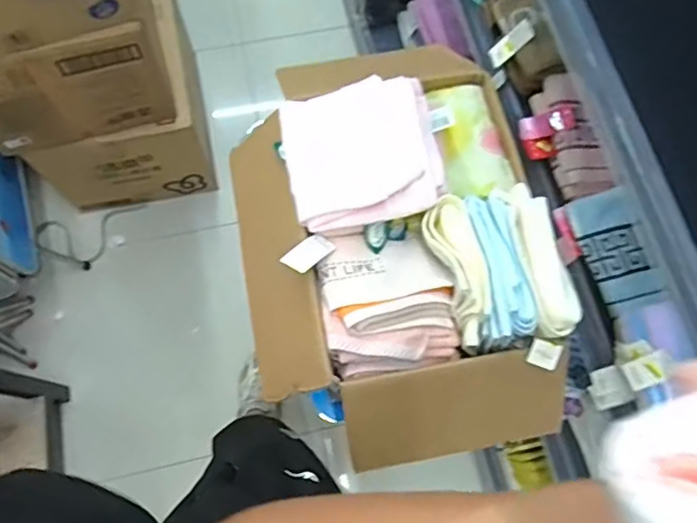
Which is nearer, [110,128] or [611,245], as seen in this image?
[611,245]

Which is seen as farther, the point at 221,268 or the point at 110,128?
the point at 221,268

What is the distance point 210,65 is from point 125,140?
66.4cm

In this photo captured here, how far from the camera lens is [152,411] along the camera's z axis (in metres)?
1.41

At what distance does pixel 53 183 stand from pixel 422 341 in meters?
1.15

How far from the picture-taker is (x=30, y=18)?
3.165 ft

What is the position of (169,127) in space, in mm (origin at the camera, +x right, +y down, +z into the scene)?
(-420, -314, 1343)

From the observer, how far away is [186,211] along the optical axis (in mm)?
1631

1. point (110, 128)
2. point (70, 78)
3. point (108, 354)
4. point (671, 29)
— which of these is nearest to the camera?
point (671, 29)

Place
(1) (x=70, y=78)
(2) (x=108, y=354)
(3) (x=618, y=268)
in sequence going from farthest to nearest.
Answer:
(2) (x=108, y=354) > (1) (x=70, y=78) > (3) (x=618, y=268)

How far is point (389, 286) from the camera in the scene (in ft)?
2.36

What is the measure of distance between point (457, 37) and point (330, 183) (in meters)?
0.61

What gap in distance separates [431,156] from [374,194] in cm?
9.2

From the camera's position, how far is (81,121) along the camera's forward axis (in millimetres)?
1238

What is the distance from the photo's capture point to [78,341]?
1.48 metres

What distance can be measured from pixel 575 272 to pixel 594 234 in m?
0.07

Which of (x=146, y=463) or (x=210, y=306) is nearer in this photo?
(x=146, y=463)

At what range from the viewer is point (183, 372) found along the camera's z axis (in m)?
1.45

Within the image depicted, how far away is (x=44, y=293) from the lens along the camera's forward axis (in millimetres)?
1529

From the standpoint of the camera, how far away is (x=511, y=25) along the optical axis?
0.93 metres

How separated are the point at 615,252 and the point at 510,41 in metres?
0.38

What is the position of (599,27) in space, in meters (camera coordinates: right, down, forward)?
(0.316, -0.294, 0.718)

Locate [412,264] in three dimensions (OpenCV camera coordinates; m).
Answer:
(0.084, 0.004, 0.751)
